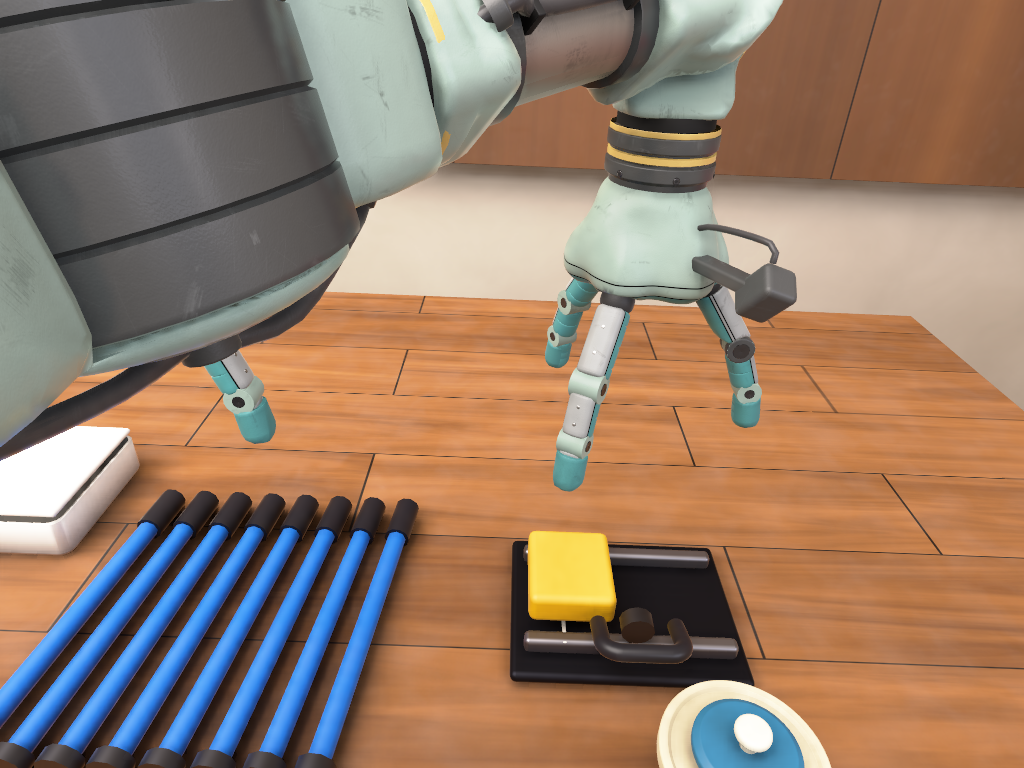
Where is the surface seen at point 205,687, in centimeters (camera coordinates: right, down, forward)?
(-20.9, 20.7, 45.0)

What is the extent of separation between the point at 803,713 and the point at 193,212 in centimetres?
51.5

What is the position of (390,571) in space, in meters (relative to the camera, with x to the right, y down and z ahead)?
(-0.101, 0.156, 0.549)

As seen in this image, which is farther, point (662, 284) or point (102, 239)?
point (662, 284)

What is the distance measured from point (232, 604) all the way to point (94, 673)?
100 millimetres

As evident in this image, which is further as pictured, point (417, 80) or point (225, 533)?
point (225, 533)

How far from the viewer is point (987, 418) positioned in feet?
2.70

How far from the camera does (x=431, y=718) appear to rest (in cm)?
45.8

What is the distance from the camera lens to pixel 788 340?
991mm

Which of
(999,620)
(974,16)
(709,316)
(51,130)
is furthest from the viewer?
(974,16)

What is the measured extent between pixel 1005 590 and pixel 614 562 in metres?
0.35

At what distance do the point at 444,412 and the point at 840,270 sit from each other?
1374 millimetres

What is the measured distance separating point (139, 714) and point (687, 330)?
0.82 metres

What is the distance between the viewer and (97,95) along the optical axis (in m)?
0.11

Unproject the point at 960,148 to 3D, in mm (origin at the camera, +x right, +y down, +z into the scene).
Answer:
(985, -517, 1454)

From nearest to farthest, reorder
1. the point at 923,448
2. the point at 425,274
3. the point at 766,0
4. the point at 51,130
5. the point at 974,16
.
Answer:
the point at 51,130 → the point at 766,0 → the point at 923,448 → the point at 974,16 → the point at 425,274

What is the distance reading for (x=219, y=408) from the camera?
776 mm

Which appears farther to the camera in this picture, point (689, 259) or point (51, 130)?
point (689, 259)

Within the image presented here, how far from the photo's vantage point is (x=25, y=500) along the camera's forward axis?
559 millimetres

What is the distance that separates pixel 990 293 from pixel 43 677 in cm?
210.7

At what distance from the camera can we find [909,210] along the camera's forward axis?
5.412 ft

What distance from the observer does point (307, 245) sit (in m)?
0.14

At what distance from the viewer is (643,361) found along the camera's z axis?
3.007ft
